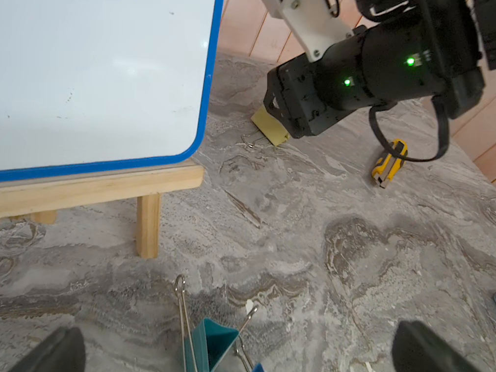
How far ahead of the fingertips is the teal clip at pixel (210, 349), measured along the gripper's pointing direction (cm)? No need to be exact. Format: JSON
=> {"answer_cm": 7}
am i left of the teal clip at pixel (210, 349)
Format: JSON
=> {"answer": false}
